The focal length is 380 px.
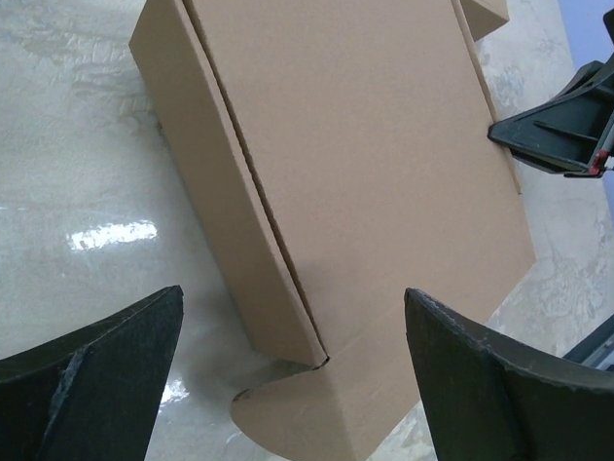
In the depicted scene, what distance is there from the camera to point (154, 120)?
22.6cm

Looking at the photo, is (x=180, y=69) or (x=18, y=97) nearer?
(x=180, y=69)

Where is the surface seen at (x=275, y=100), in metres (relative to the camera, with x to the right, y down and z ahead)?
(-0.015, -0.061, 0.179)

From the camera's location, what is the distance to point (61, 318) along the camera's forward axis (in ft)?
0.61

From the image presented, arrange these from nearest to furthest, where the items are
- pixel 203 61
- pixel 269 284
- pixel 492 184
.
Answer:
1. pixel 203 61
2. pixel 269 284
3. pixel 492 184

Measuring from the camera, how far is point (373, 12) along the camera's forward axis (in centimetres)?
23.7

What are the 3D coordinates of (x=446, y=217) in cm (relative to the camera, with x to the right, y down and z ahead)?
(9.4, -0.8, 25.3)

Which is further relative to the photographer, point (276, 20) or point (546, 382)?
point (276, 20)

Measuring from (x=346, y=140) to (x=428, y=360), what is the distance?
0.414ft

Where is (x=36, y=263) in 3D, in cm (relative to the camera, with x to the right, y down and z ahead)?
(-13.2, 1.6, 18.4)

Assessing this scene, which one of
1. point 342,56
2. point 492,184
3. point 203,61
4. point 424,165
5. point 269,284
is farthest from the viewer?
point 492,184

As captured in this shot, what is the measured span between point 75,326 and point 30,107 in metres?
0.11

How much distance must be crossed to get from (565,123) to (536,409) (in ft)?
1.05

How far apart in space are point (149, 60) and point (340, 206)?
0.388 ft

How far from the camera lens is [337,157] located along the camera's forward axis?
199mm

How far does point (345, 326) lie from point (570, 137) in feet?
0.86

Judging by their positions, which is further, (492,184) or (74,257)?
(492,184)

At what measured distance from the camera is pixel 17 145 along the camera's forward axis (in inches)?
7.39

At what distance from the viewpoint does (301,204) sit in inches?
7.05

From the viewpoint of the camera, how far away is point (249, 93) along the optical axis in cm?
17.0

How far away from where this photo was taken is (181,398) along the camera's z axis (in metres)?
0.21

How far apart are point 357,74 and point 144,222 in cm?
14.8

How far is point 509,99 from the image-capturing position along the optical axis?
46.8 centimetres
